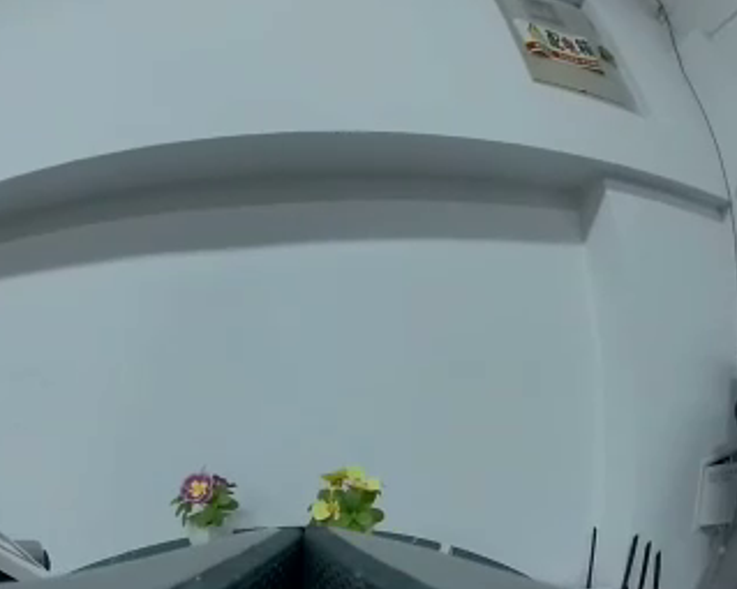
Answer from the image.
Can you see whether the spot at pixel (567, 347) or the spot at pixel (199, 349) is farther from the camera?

the spot at pixel (567, 347)

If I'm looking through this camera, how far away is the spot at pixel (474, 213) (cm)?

around 87.1 centimetres

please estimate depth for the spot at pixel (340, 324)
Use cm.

around 73.3 centimetres

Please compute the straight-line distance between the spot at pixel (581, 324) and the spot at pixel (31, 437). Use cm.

around 137.9 centimetres

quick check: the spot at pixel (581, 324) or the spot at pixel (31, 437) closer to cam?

the spot at pixel (31, 437)

